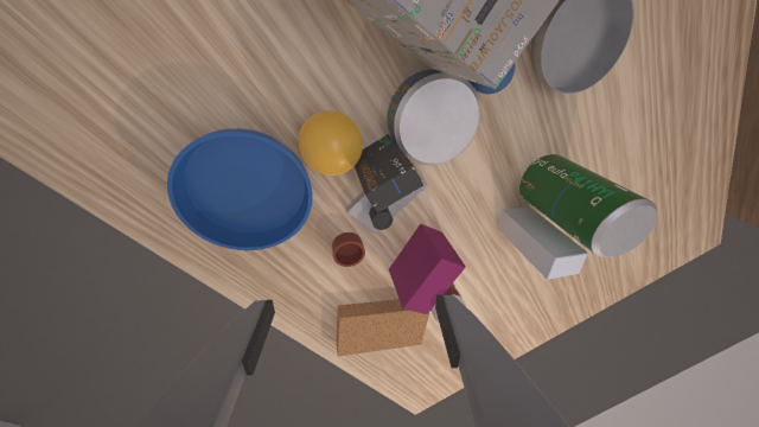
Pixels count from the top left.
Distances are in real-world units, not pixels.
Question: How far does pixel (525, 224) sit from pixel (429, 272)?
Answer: about 13.7 cm

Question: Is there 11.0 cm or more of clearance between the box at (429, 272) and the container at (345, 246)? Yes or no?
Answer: no

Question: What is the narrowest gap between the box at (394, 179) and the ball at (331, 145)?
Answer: about 0.3 cm

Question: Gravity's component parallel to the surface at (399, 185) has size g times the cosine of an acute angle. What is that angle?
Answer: about 90°

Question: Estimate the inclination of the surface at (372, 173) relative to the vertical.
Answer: about 0°

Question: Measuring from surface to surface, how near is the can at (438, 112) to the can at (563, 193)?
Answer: about 10.7 cm

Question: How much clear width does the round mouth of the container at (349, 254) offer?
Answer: about 3.2 cm

